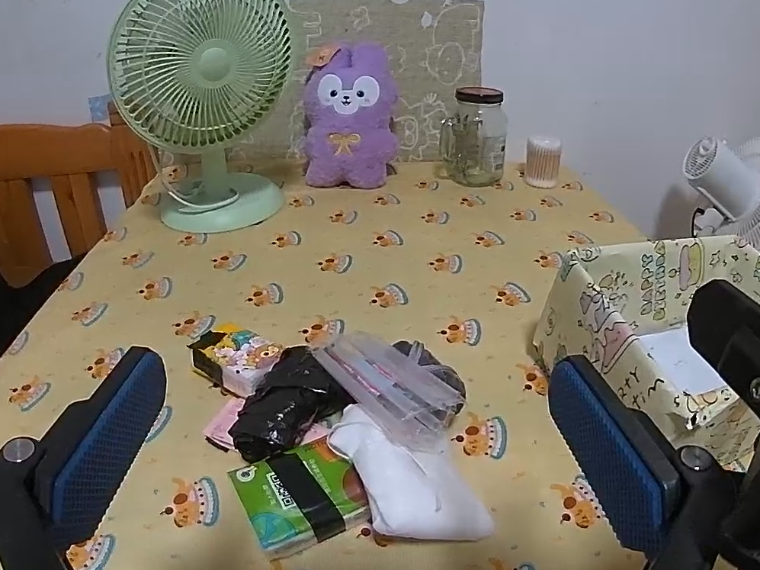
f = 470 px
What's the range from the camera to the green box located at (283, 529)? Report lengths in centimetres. 20.3 centimetres
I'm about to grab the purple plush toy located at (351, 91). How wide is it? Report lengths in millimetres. 125 millimetres
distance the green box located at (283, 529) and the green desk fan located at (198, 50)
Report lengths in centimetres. 43.0 centimetres
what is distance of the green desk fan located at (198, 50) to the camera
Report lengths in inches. 17.5 inches
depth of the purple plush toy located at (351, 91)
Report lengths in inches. 26.6 inches
